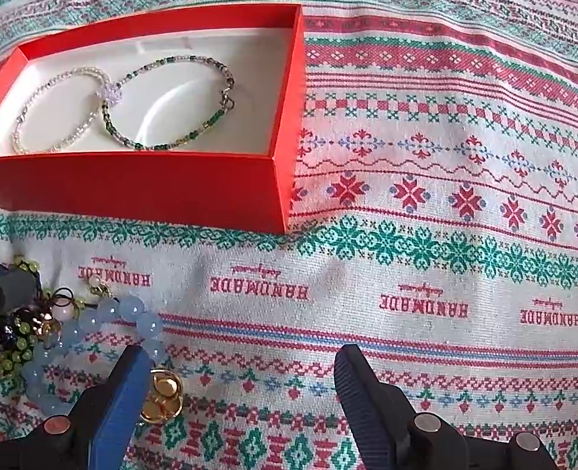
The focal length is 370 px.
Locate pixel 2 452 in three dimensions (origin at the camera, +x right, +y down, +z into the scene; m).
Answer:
(-0.064, 0.050, 0.053)

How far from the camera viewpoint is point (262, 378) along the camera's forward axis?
14.0 cm

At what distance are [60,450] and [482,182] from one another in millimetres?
190

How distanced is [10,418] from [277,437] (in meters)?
0.138

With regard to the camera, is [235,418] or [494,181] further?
[494,181]

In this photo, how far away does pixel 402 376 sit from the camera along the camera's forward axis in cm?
13.9

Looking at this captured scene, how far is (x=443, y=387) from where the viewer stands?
13.5 cm

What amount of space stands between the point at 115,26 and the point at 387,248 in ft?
0.594

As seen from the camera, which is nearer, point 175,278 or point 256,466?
point 256,466

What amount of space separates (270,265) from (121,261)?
71 millimetres

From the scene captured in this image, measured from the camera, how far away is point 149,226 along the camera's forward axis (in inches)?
6.43

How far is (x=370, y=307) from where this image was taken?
14.5 cm

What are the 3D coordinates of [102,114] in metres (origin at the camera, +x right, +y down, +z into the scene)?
(-0.089, -0.061, 0.154)

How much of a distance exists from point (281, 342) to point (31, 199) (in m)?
0.149

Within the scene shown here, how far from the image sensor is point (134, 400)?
8.8cm

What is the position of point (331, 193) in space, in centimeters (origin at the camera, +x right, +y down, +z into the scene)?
(2.0, -1.9, 16.5)

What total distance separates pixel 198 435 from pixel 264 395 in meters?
0.033

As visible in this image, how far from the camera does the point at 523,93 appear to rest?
18.3 centimetres

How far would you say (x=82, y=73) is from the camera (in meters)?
0.165

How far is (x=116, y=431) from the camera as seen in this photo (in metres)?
0.072
